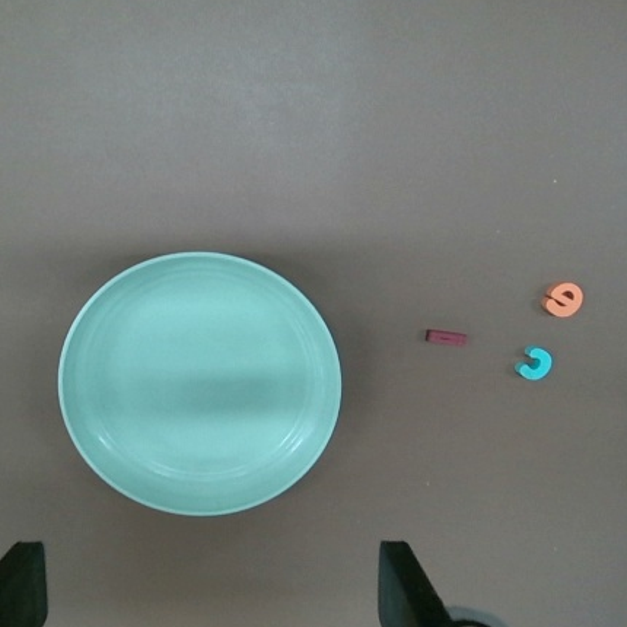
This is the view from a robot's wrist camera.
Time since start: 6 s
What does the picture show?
A gripper's view of a plain grey-brown surface holding a round turquoise plate and a few small colourful pieces, some shaped like letters.
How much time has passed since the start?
6 seconds have passed since the start.
By how much should the gripper move forward to bring its tips level with the green plate @ (199, 382)? No need to be exact.
Projected onto the approach axis, the distance from the fingertips to the green plate @ (199, 382) comes to 25 centimetres.
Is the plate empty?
Yes, it's empty.
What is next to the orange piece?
A small blue curved piece.
